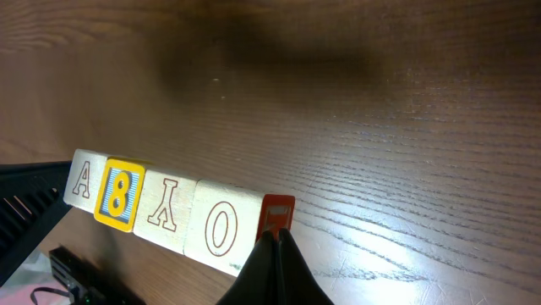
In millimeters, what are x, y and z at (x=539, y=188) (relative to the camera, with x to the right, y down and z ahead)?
(141, 19, 141)

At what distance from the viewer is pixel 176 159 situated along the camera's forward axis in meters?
0.302

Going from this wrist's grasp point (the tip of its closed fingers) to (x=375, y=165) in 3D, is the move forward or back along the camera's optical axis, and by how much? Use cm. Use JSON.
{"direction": "forward", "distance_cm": 9.0}

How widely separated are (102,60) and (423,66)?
14.40 inches

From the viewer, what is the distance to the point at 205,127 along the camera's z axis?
268 mm

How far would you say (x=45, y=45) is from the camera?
0.439m

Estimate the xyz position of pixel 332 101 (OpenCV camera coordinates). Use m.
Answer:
(0.046, -0.035, 0.194)

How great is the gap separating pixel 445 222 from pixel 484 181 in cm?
3.3

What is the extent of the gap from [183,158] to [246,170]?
3.33 inches

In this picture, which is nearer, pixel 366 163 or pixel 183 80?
pixel 366 163

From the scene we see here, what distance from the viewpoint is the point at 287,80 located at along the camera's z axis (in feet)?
0.691

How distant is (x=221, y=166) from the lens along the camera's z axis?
26.5cm

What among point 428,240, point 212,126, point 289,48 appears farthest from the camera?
point 212,126

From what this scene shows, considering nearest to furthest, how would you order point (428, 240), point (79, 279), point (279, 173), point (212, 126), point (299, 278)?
point (299, 278)
point (428, 240)
point (279, 173)
point (212, 126)
point (79, 279)

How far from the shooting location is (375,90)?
0.177 metres

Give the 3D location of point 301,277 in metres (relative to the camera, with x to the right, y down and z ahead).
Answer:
(0.008, 0.029, 0.064)

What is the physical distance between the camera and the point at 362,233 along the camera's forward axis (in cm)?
19.9

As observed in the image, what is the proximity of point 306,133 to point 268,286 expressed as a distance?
15.1 cm

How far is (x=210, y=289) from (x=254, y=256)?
27.5cm

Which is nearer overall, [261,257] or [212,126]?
[261,257]

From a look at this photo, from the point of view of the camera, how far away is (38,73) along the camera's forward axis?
18.61 inches

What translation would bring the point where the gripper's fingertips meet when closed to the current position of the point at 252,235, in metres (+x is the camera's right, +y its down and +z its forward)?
(-0.005, -0.005, 0.002)

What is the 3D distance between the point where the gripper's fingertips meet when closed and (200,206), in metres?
0.033

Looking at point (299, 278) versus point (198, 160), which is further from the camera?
point (198, 160)

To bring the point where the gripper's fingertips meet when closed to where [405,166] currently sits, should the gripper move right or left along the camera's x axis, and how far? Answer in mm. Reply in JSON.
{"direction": "right", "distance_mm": 88}

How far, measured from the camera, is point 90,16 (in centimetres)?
34.9

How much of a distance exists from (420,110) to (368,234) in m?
0.092
